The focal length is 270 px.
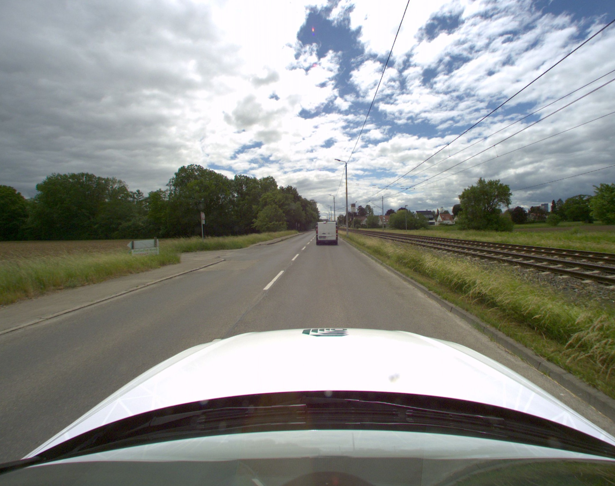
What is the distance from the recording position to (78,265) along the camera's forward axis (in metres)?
9.11

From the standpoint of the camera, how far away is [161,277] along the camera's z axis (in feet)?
31.3

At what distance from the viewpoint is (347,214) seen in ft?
104

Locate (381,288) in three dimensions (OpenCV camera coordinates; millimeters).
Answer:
(1829, 1085, 6735)

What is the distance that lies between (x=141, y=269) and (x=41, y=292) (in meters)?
3.64

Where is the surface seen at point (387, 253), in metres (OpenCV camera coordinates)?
(3.65, 0.45, 12.25)

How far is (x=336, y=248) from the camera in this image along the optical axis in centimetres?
1906

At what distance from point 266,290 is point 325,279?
6.20 feet

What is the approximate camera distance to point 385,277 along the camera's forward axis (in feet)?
26.8

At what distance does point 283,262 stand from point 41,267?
7461 millimetres

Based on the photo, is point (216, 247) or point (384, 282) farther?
point (216, 247)

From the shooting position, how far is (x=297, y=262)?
39.0ft

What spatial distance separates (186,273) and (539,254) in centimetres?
1583

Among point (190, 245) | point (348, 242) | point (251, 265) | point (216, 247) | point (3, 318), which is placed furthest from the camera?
point (348, 242)

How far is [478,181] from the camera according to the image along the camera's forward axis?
41.6 meters

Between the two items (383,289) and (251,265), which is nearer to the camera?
(383,289)

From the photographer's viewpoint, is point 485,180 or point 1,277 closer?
point 1,277

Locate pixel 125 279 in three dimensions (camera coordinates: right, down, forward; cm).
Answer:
(-590, 116, 935)

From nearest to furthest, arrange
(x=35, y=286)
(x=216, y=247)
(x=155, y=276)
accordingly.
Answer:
(x=35, y=286), (x=155, y=276), (x=216, y=247)

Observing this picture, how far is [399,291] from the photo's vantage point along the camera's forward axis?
20.6ft

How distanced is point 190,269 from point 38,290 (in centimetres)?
429

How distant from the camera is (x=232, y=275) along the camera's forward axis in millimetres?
9433

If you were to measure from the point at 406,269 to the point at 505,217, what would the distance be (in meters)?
41.3
